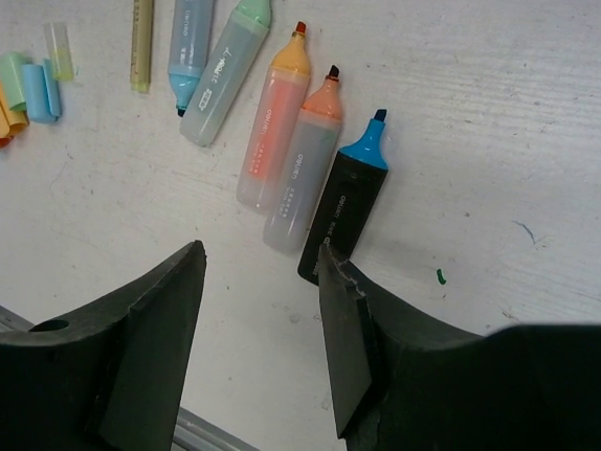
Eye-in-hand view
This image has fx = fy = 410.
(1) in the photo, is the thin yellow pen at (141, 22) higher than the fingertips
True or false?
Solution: true
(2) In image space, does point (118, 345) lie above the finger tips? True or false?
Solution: false
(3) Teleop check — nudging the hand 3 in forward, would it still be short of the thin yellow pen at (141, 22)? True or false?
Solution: true
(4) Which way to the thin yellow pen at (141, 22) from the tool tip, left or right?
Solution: left
